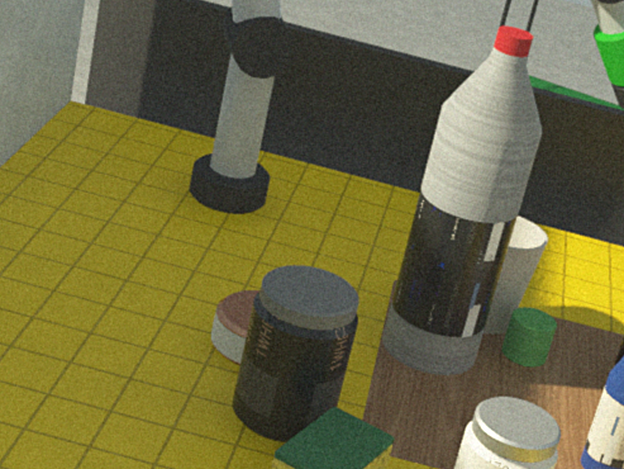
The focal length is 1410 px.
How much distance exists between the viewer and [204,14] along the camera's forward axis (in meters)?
1.681

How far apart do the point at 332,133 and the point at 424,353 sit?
1.699 ft

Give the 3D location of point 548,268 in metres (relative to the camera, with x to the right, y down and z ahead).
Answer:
(0.254, 0.036, 1.506)

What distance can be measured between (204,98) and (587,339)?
1.950 ft

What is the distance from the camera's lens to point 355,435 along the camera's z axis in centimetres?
108.4

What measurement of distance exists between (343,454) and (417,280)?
0.743 ft

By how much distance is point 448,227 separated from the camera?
1202 mm

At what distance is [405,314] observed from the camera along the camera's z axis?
4.112 feet

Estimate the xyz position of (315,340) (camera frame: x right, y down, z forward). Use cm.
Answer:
(0.3, 8.0, 107.6)

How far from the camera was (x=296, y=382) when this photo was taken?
1.092 metres

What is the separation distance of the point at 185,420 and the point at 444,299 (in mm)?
256

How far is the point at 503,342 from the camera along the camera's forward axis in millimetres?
1326

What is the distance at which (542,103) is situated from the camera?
1648mm

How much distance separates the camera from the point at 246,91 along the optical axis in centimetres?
142.2

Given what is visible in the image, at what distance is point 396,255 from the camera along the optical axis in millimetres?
1460

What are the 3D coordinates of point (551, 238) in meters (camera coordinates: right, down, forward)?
(0.269, 0.005, 1.575)
